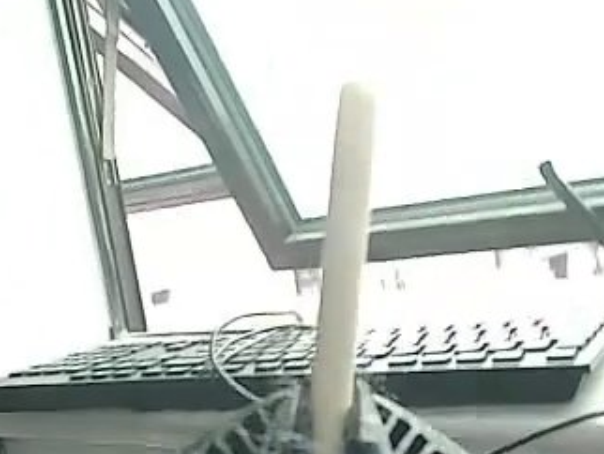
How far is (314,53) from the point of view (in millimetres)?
831

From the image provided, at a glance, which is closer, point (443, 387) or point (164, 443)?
point (443, 387)

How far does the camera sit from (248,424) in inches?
4.68

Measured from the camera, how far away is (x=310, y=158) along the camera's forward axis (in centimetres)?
90.4

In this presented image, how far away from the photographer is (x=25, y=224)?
757 mm

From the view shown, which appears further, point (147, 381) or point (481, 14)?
point (481, 14)

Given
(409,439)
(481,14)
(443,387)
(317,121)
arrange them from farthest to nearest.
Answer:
1. (317,121)
2. (481,14)
3. (443,387)
4. (409,439)

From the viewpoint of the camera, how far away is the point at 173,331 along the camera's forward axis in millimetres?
705

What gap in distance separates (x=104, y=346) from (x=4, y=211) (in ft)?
0.47

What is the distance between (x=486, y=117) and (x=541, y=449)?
1.436 feet

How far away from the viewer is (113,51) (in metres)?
0.86

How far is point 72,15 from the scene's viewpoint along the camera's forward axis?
830 millimetres

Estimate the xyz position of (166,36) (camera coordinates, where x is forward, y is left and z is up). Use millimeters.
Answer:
(883, 137, 193)

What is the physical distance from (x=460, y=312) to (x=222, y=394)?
161 mm

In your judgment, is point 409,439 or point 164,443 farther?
point 164,443

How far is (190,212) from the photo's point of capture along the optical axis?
1232 millimetres

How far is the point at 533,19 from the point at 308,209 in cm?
33.4

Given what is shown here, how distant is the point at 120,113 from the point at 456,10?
1.147ft

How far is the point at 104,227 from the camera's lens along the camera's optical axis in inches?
32.28

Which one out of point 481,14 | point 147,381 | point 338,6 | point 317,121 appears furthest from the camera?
point 317,121

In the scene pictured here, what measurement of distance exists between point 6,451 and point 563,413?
1.610 ft

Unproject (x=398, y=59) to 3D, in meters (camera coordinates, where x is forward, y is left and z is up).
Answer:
(0.788, -0.090, 0.157)

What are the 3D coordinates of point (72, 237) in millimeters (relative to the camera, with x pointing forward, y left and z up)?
(794, 208, -10)
